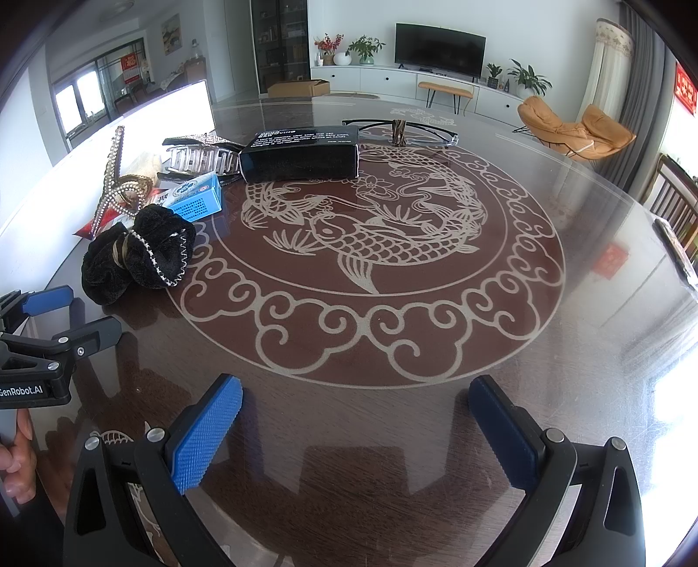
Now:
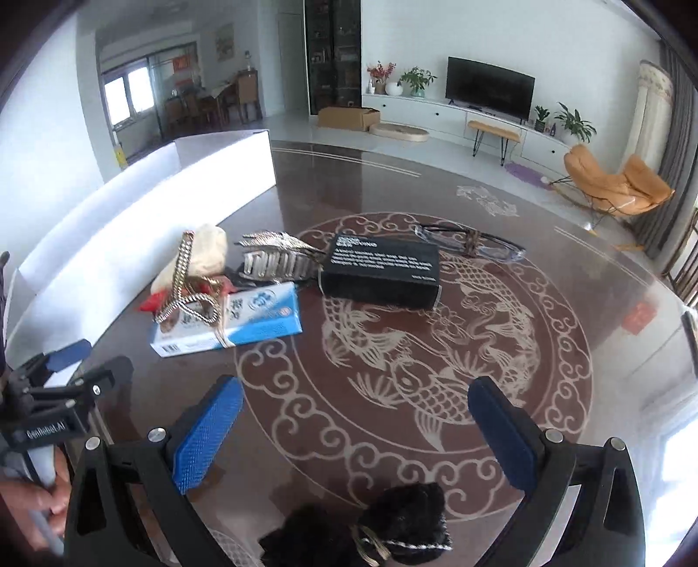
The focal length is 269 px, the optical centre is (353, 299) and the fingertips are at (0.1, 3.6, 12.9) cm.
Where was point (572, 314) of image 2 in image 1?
[520, 187]
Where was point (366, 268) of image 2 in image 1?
[282, 144]
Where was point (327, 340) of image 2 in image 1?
[246, 212]
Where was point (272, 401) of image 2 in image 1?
[185, 271]
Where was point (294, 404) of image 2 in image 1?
[206, 269]
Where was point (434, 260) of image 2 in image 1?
[353, 133]
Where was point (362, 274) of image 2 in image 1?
[277, 147]
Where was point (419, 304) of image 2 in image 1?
[341, 173]
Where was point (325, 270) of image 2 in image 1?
[243, 152]
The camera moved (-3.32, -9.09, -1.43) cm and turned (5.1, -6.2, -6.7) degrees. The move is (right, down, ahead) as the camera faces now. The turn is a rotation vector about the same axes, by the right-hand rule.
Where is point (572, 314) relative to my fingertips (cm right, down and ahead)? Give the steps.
Same point in image 1: (520, 187)
Lens distortion: too large to triangulate
Depth by eye ≈ 22.6 cm
Right of the camera ≈ 24.4 cm
Down from the camera ≈ 1.6 cm
From the fingertips = (right, down, depth) − fingertips = (24.4, 1.6, 22.6) − (0.1, 3.6, 12.9) = (24.3, -2.0, 9.7) cm
Would closing now pinch that exact spot? no
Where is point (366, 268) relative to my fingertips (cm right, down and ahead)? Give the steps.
Same point in image 1: (282, 144)
Lens distortion: too large to triangulate
Depth by eye ≈ 22.2 cm
Right of the camera = (x − centre x) × depth ÷ focal length = (366 − 353) × 22.2 ÷ 269 = 1.1 cm
Down from the camera = (y − centre y) × depth ÷ focal length = (268 − 299) × 22.2 ÷ 269 = -2.6 cm
From the fingertips = (right, down, depth) − fingertips = (1.1, -2.6, 22.2) − (0.1, 3.6, 12.9) = (1.0, -6.2, 9.3) cm
Would closing now pinch that exact spot? no
